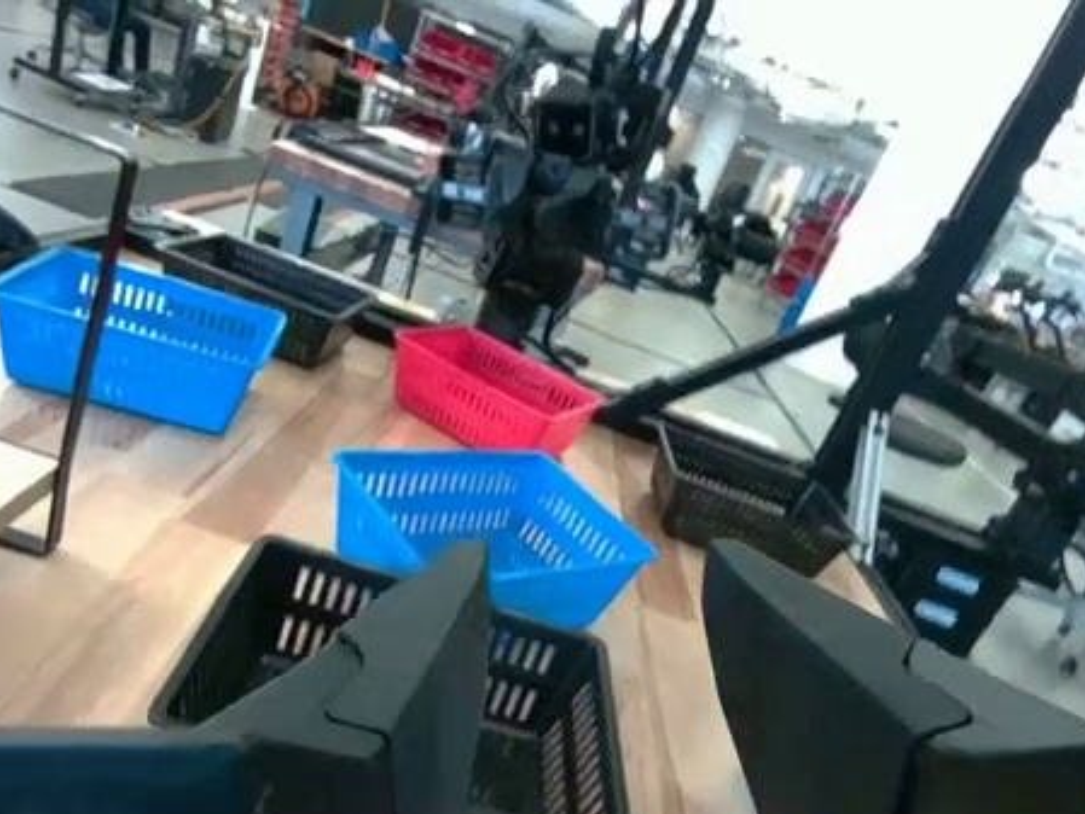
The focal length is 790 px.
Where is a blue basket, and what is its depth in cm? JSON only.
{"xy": [419, 498], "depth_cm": 45.7}
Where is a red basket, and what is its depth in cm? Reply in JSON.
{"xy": [494, 399], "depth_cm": 59.4}
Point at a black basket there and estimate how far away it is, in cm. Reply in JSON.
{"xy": [735, 506], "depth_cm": 59.8}
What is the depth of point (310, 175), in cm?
179.1
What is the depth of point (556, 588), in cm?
39.9
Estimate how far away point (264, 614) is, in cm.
33.1
